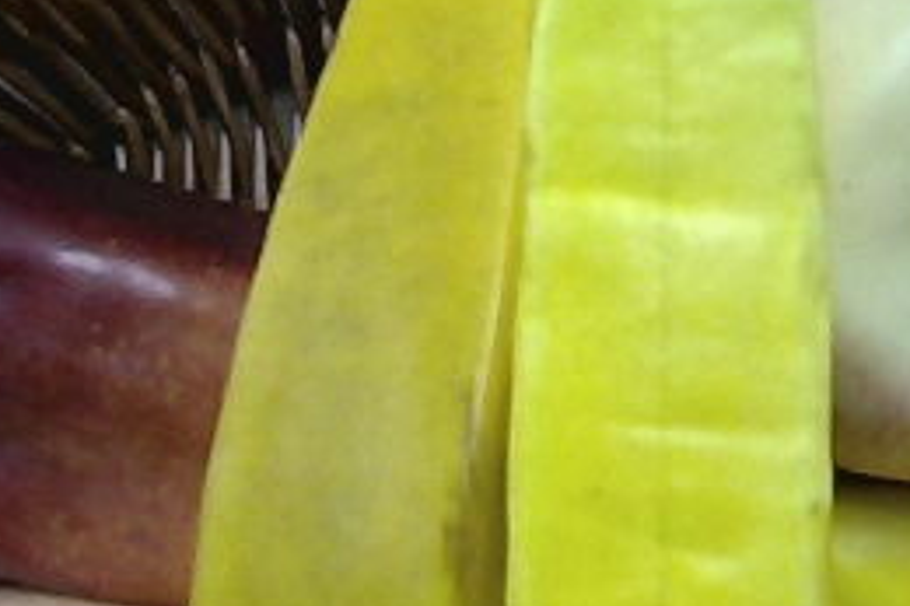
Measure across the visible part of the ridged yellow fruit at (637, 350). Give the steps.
Real span ≈ 3.2 cm
Opposite edges: (516, 350), (827, 350)
Span in pixels = 827 − 516 = 311 px
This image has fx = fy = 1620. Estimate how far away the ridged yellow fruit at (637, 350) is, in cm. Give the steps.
Distance from the camera = focal length × real span / span in pixels = 1620 × 3.2 / 311 = 16.7 cm
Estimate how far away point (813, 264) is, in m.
0.17
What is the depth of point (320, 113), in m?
0.21
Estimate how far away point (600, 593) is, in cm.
16.2
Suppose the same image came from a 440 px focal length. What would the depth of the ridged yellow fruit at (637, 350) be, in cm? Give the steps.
Distance from the camera = focal length × real span / span in pixels = 440 × 3.2 / 311 = 4.5 cm
